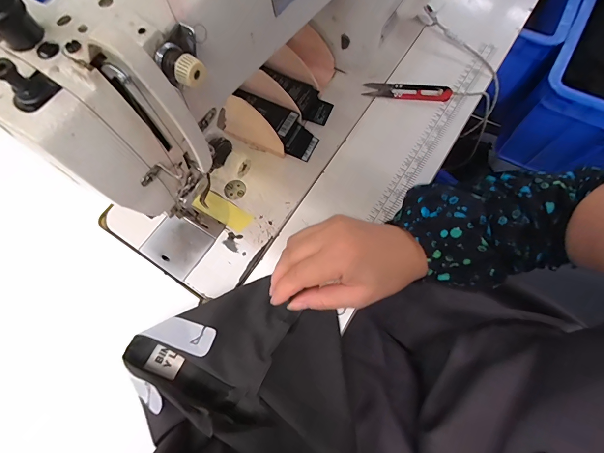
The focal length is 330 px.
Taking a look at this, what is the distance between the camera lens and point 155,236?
14.64 inches

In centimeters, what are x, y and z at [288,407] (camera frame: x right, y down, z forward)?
(-1.2, 15.7, 29.1)

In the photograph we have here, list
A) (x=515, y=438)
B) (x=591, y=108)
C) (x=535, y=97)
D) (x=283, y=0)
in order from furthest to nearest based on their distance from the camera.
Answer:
(x=535, y=97) → (x=591, y=108) → (x=515, y=438) → (x=283, y=0)

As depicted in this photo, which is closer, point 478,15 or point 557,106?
point 557,106

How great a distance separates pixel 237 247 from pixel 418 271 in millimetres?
187

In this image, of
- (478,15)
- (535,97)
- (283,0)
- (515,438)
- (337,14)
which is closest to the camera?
(283,0)

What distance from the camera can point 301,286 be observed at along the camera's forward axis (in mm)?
274

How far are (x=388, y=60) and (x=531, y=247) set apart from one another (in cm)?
28.9

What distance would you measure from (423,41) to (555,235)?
0.289 meters

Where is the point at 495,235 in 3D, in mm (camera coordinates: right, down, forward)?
(177, 8, 307)

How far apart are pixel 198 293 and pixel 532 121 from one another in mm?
579

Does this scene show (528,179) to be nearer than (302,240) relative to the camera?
No

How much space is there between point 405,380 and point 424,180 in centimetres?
25.3

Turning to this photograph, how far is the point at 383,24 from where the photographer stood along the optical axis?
39.6cm

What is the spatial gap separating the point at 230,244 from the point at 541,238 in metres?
0.311

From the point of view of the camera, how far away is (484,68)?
0.424 meters

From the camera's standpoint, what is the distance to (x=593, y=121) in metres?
0.499

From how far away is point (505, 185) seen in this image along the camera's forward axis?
0.333 meters

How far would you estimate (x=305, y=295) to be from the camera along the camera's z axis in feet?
0.933

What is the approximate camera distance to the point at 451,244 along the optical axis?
289 mm

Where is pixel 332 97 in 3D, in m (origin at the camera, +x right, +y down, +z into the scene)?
(0.039, -0.164, 0.424)

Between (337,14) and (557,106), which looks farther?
(557,106)

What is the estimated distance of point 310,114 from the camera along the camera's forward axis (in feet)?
1.348
